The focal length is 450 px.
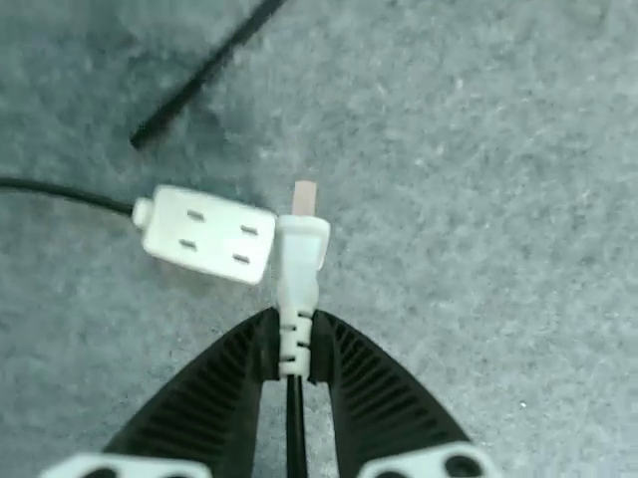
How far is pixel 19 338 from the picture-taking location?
197 millimetres

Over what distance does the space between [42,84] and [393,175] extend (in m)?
0.148

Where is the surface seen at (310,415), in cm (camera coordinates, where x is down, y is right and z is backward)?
(8.0, -0.9, -20.4)

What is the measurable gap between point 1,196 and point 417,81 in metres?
0.180

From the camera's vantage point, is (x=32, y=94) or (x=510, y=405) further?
(x=510, y=405)

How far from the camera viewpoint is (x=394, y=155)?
190 millimetres

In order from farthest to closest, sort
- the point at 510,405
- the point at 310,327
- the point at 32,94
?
the point at 510,405
the point at 32,94
the point at 310,327

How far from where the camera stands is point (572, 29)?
18.6cm

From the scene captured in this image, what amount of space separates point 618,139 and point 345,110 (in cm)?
11.7

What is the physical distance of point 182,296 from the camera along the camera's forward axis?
0.196 m

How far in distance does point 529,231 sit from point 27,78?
219mm

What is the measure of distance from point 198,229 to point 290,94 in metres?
0.067

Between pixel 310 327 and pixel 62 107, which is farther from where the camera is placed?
pixel 62 107

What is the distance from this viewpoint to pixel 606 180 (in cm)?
19.4

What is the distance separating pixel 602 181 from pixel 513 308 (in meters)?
0.066

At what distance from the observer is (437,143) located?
0.623 ft

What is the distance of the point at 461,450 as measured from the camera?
0.248ft

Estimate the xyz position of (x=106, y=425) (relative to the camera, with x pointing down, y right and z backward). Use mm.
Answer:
(84, -101, -203)

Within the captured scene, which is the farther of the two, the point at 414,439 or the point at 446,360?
the point at 446,360

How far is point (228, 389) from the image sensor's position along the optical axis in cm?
9.5

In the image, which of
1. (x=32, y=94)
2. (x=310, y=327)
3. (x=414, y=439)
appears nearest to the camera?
(x=414, y=439)

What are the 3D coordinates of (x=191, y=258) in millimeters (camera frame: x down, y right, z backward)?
(7, -53, -172)

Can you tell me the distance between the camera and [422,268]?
19.7 cm
